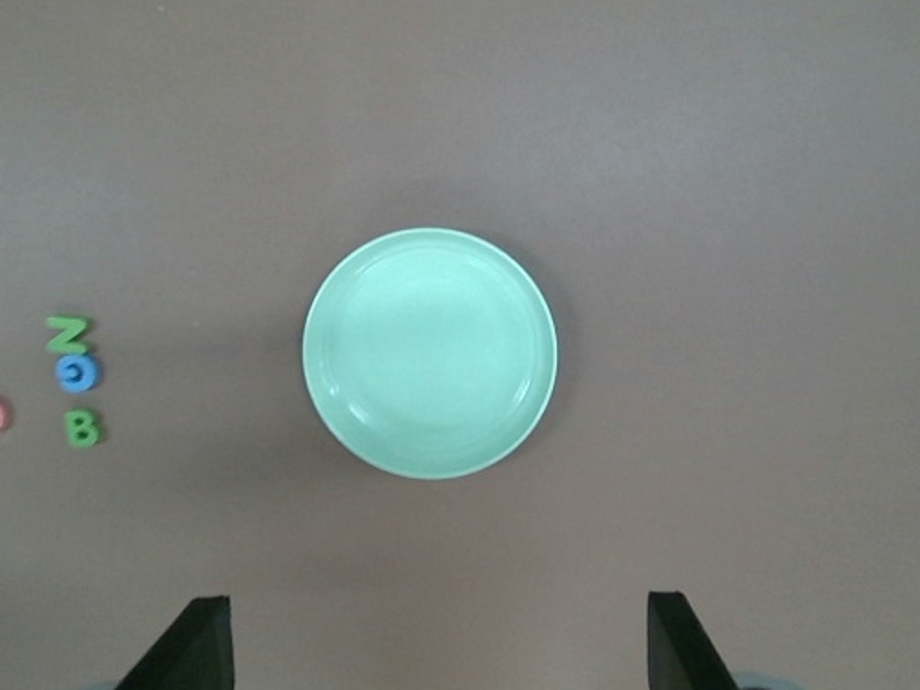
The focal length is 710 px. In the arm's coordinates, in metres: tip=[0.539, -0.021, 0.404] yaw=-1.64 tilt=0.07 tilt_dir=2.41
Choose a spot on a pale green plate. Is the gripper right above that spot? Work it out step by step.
Pale green plate: at (429, 353)
Going straight down, the gripper lands at: (489, 337)
Offset right in the image ~ -0.047 m
Offset up in the image ~ -0.012 m
Image right, in the arm's axes = (cos(yaw), sin(yaw)) = (cos(-1.64), sin(-1.64)) = (-0.069, -0.998)
Image up, in the arm's axes = (-sin(yaw), cos(yaw)) = (0.998, -0.069)
Move = offset right * image right + offset up * image up = -0.047 * (-0.069, -0.998) + (-0.012) * (0.998, -0.069) = (-0.009, 0.048) m
Goal = tip + move = (0.539, -0.021) + (-0.009, 0.048) = (0.530, 0.027) m
Distance to move = sqrt((-0.009)**2 + 0.048**2) = 0.049 m
Lined up (within 0.02 m)? 0.049 >= 0.02, so no
